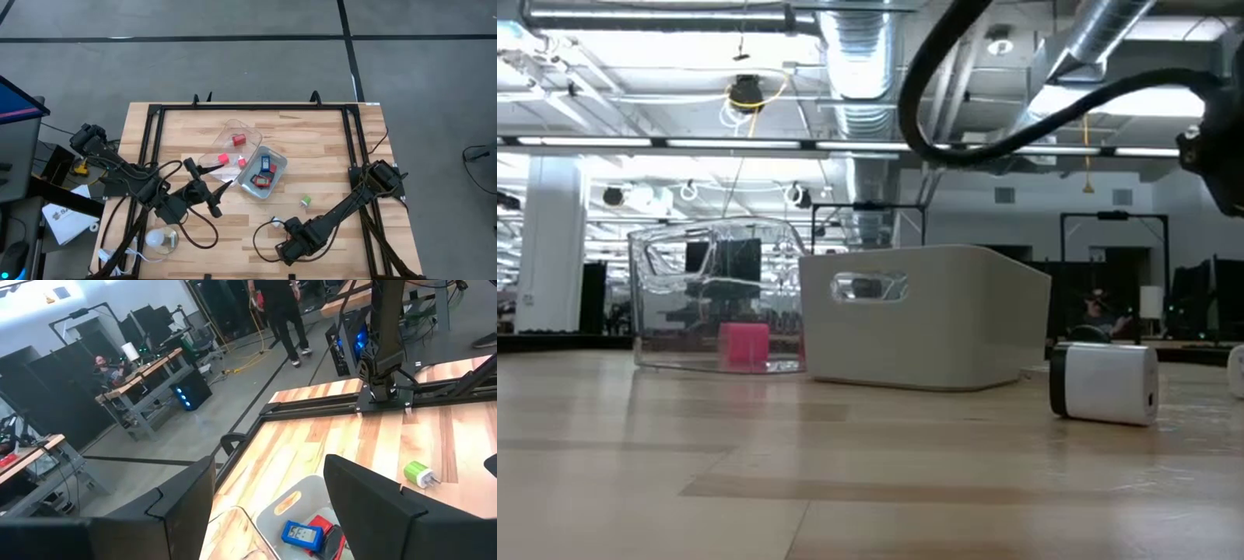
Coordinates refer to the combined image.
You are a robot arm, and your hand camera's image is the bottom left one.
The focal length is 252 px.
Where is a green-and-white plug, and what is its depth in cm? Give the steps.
Pixel: (420, 474)
Edges: (414, 484), (426, 466)
Size in pixels = √((426 - 414)² + (484 - 466)²) = 22 px
Actual size ≈ 3.7 cm
Depth = focal length × actual size / size in pixels = 252 × 3.7 / 22 = 42.4 cm
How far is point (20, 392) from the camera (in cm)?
364.6
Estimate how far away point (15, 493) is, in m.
2.623
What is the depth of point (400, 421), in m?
0.584
